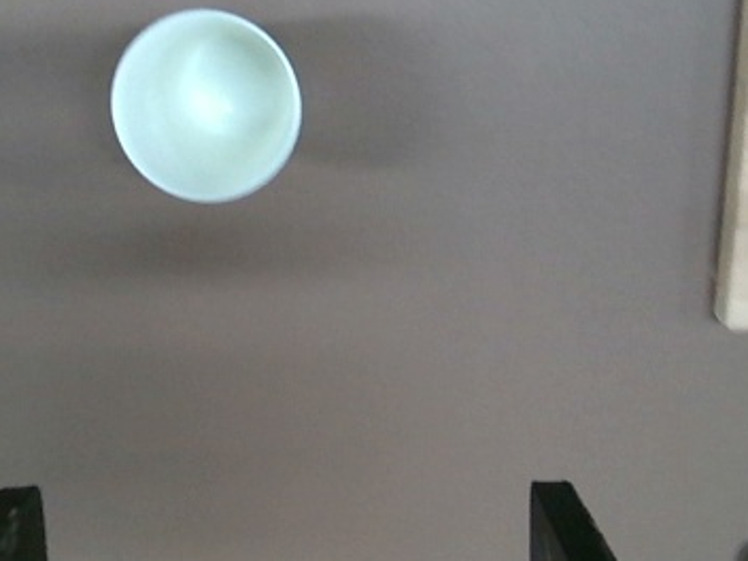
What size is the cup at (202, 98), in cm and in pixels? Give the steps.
True span ≈ 7.7 cm
Edges: (163, 19), (249, 192)
Span in pixels = √((249 − 163)² + (192 − 19)²) = 193 px
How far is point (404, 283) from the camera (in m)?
0.428
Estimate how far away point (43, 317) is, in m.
0.440
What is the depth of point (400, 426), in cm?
44.7
